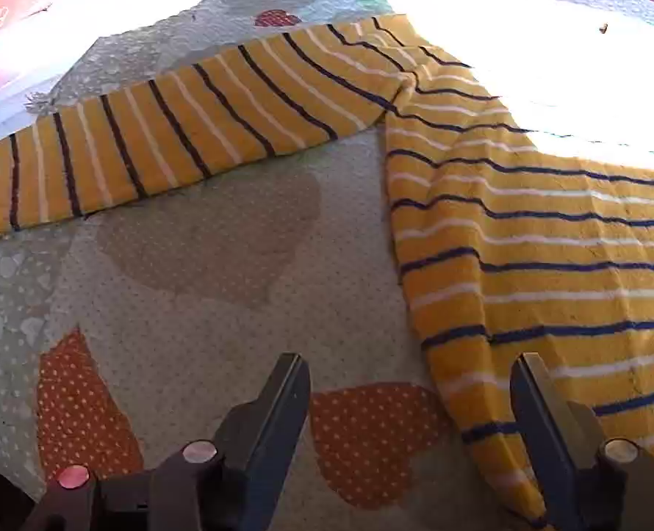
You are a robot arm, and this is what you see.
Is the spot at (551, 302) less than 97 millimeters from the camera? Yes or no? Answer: No.
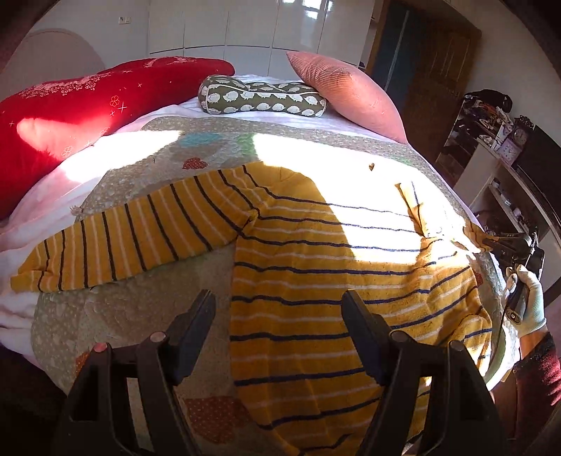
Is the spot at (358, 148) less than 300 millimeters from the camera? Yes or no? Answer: No.
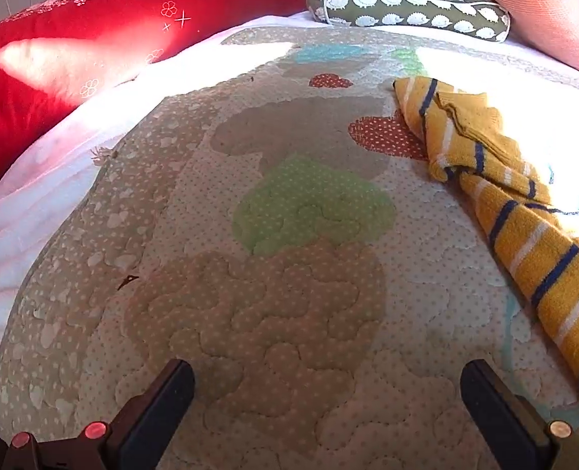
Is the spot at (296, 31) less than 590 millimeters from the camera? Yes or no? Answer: Yes.
